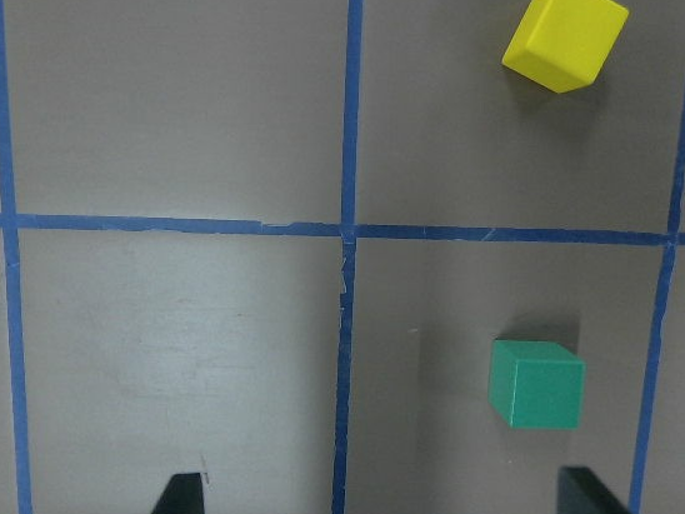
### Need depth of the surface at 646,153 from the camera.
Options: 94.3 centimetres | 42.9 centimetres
42.9 centimetres

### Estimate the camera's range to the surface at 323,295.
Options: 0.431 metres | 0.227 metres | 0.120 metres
0.431 metres

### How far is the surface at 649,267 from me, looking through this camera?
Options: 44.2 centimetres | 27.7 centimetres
44.2 centimetres

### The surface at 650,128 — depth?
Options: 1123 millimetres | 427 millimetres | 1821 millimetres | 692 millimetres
427 millimetres

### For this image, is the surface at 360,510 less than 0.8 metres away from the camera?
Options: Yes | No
Yes

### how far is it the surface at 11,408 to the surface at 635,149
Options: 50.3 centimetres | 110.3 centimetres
50.3 centimetres

